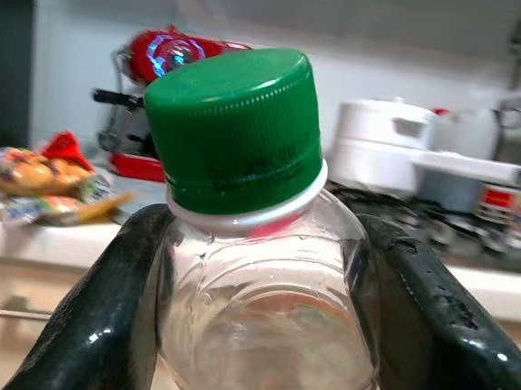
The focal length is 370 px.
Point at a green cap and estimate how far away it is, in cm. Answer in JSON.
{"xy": [233, 118], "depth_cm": 5.7}
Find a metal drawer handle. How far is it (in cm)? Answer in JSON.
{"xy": [14, 308], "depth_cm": 35.9}
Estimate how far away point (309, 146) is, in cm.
6.4
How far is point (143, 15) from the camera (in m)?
0.85
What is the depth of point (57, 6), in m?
0.84
